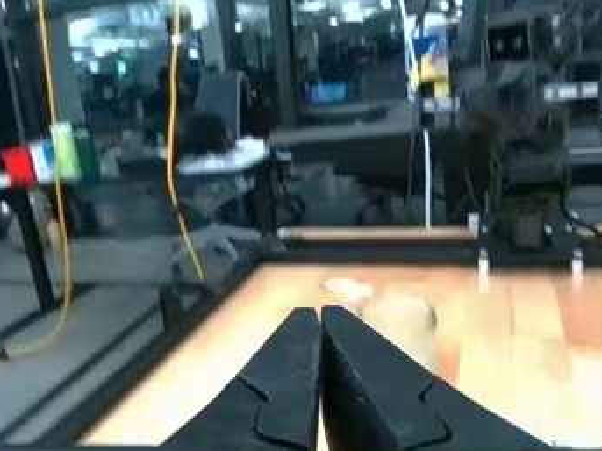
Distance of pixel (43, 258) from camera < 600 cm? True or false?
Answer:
True
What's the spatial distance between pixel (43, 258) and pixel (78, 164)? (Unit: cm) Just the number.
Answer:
98.3
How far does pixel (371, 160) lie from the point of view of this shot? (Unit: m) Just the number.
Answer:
1.114
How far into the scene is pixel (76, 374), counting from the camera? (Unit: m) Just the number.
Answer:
2.389
